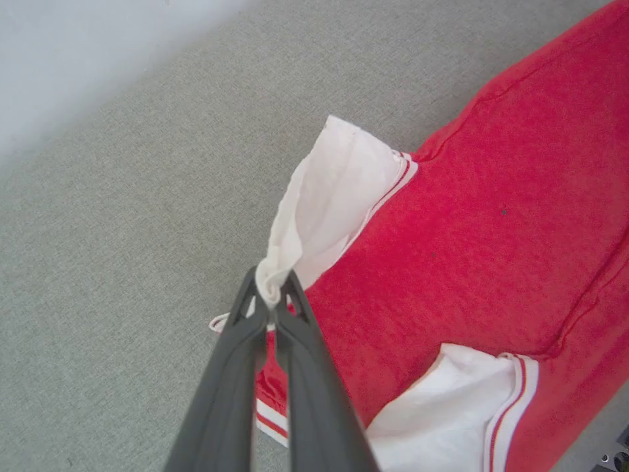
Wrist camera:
The estimated depth of the surface at x=470, y=98 from the camera is 29.5cm.
Measured from the camera, the surface at x=382, y=239 is 24.4cm away.
The scene depth at the surface at x=481, y=419 is 21.2cm.
